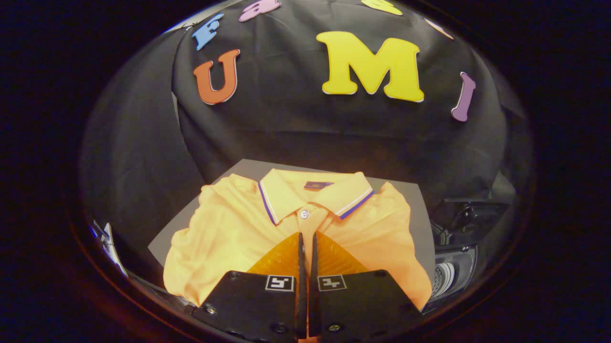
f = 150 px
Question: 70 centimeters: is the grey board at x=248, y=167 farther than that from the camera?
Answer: No.

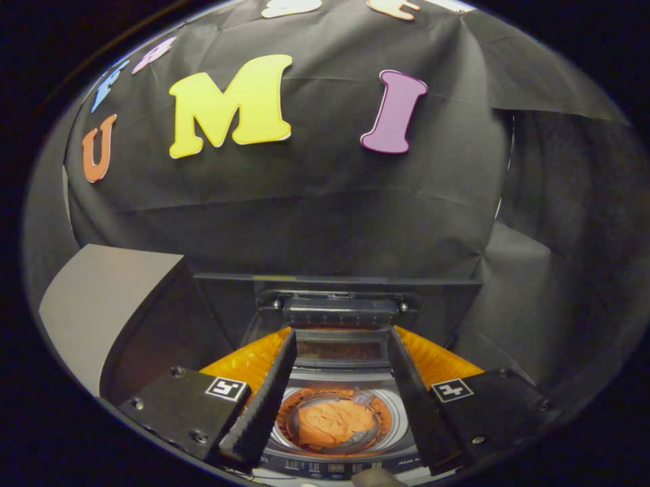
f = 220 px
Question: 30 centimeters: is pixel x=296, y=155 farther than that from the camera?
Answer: Yes.

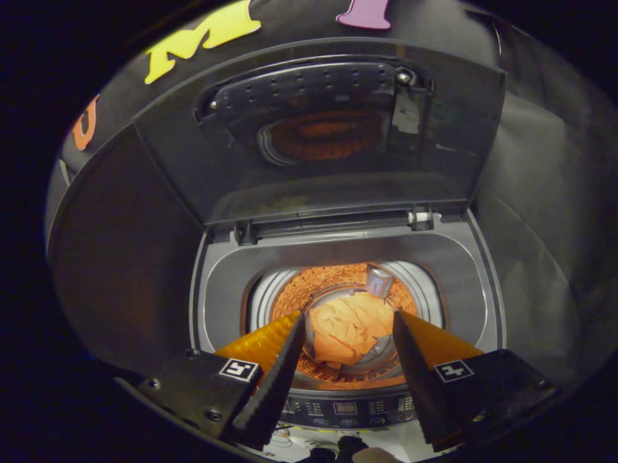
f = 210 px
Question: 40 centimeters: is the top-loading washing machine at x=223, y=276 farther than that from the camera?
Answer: No.

